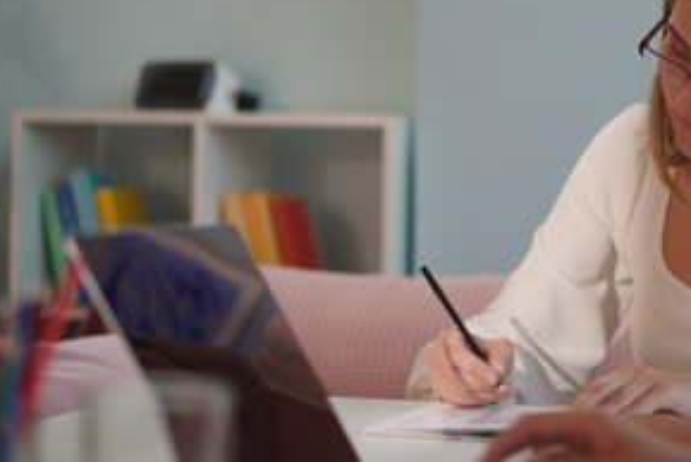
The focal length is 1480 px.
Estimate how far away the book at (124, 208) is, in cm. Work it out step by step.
Opposite edges: (96, 207), (146, 207)
Real span ≈ 14.2 cm
Apparent span = 146 - 96 = 50 px
Depth = focal length · real span / apparent span = 1480 · 14.2 / 50 = 420.3 cm
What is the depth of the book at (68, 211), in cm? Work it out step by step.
Opposite edges: (61, 181), (72, 234)
Real span ≈ 15.2 cm
Apparent span = √((72 - 61)² + (234 - 181)²) = 54 px
Depth = focal length · real span / apparent span = 1480 · 15.2 / 54 = 416.6 cm
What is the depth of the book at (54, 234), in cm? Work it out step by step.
Opposite edges: (46, 186), (59, 282)
Real span ≈ 27.4 cm
Apparent span = √((59 - 46)² + (282 - 186)²) = 97 px
Depth = focal length · real span / apparent span = 1480 · 27.4 / 97 = 418.1 cm
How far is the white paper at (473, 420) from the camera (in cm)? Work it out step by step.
Opposite edges: (364, 431), (558, 408)
Real span ≈ 18.7 cm
Apparent span = √((558 - 364)² + (431 - 408)²) = 195 px
Depth = focal length · real span / apparent span = 1480 · 18.7 / 195 = 141.9 cm
